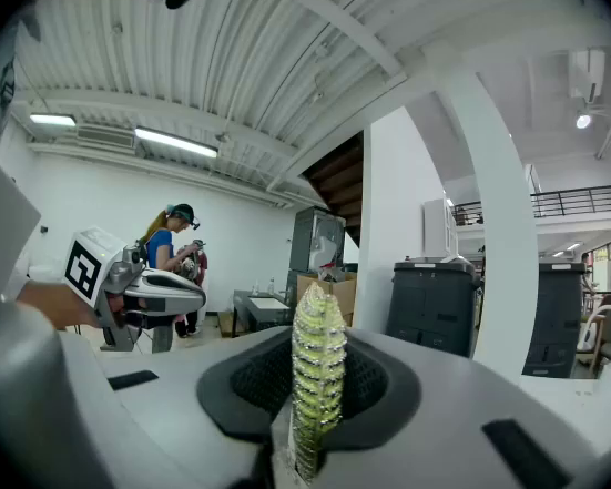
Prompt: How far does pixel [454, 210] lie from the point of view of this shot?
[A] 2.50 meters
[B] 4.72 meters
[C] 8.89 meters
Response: B

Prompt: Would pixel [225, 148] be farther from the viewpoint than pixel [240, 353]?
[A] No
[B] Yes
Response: B

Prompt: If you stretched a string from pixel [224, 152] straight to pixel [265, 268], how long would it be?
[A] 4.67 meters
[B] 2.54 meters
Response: B

